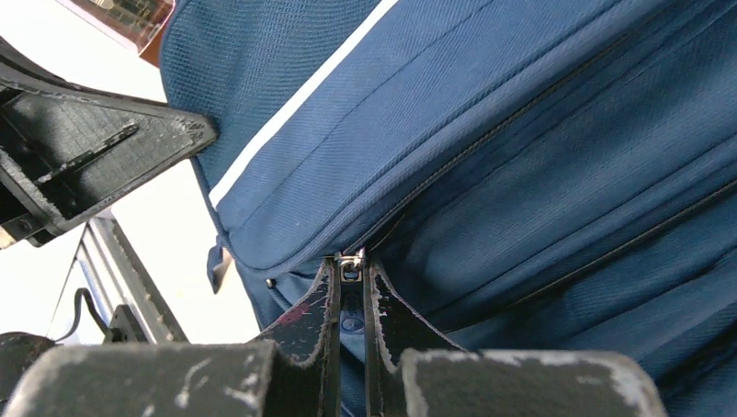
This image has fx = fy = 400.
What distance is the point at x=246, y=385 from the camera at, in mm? 32 mm
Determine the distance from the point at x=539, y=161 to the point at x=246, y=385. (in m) 0.115 m
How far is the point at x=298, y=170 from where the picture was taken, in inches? 5.8 in
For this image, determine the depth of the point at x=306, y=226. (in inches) 5.5 in
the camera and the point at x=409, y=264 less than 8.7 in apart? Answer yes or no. Yes
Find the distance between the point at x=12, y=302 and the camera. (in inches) 22.9 in
